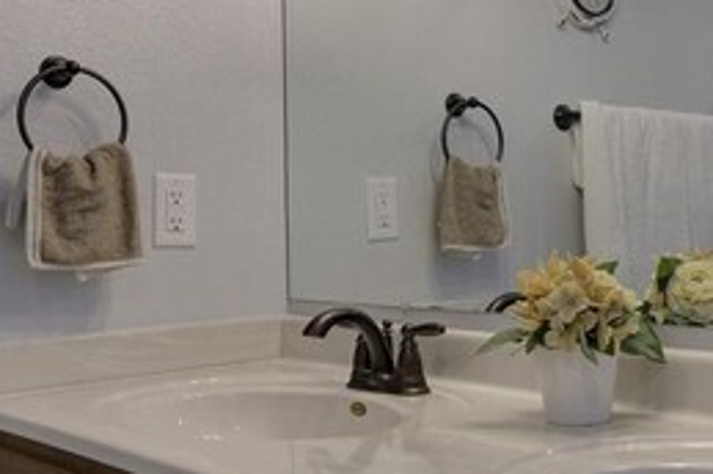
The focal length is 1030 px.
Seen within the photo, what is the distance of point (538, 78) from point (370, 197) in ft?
1.29

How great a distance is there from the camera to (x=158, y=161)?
1703 millimetres

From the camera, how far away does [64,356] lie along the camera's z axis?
1.60 meters

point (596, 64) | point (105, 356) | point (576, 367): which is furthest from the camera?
point (105, 356)

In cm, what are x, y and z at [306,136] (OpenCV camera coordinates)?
(-8, -18, 184)

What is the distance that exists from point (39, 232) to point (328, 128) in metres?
0.53

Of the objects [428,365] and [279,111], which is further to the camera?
[279,111]

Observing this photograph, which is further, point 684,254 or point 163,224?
point 163,224

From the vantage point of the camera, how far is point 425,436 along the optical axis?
116 cm

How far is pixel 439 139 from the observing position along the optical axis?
1.69 meters

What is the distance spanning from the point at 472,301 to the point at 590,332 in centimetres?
45

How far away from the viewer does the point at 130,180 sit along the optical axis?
1565 mm

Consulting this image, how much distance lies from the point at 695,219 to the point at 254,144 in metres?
0.84

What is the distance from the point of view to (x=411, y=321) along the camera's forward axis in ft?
5.38

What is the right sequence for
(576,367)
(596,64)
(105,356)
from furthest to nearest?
(105,356), (596,64), (576,367)

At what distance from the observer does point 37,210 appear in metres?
1.50

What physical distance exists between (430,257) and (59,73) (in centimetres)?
62

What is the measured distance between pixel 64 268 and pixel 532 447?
747mm

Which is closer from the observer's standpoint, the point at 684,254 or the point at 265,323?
the point at 684,254

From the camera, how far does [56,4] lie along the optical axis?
5.24 feet

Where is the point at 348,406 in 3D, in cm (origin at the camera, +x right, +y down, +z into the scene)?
(-1, 24, 149)

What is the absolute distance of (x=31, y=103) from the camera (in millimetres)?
1579

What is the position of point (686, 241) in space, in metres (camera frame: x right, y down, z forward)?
(0.42, 0.01, 1.26)
